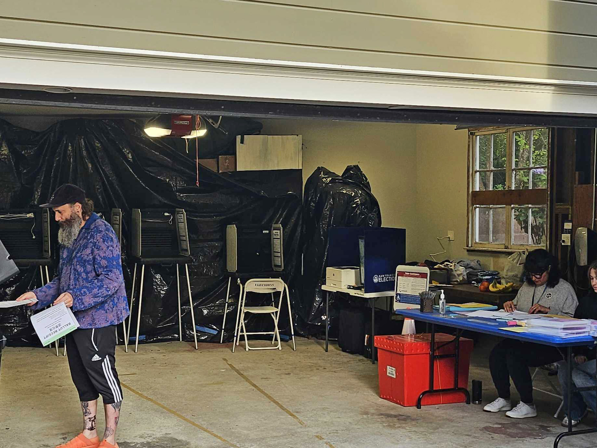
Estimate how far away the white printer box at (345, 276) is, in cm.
838.3
